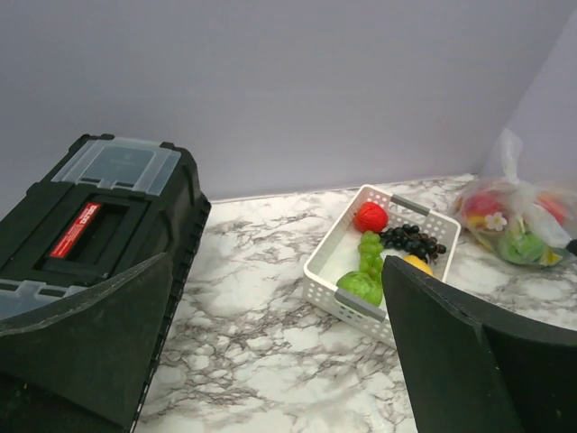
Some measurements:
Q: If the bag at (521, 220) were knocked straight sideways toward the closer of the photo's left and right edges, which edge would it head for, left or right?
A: right
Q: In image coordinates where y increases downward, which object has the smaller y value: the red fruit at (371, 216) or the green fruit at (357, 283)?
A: the red fruit
